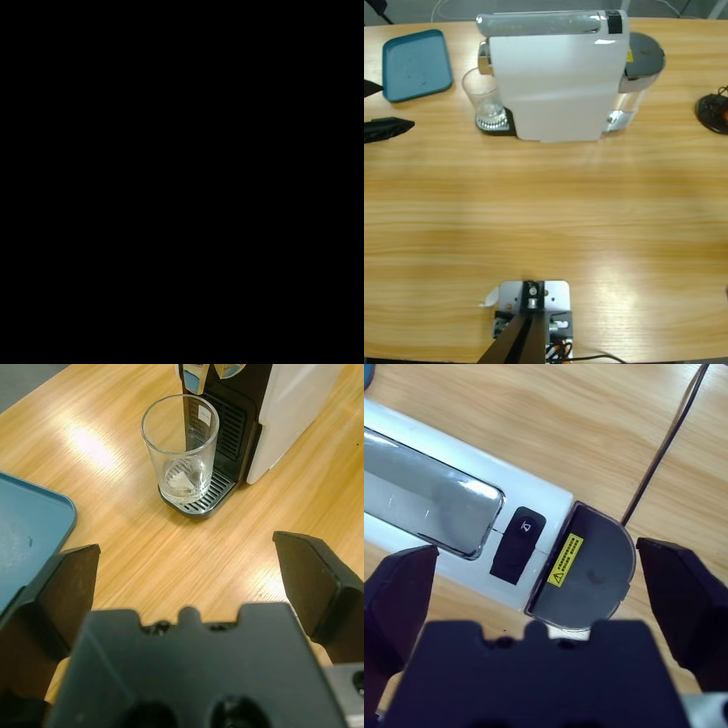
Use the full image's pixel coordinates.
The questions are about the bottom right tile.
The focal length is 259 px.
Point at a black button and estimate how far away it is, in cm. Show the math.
Position in the image: (517, 543)
Edges: (502, 578), (532, 511)
Apparent span = sqrt((532 - 502)**2 + (578 - 511)**2) = 73 px
Real span ~ 4.7 cm
Distance = focal length * real span / apparent span = 259 * 4.7 / 73 = 16.7 cm
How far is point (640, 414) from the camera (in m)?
0.375
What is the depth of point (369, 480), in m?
0.164
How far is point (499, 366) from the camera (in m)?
0.376
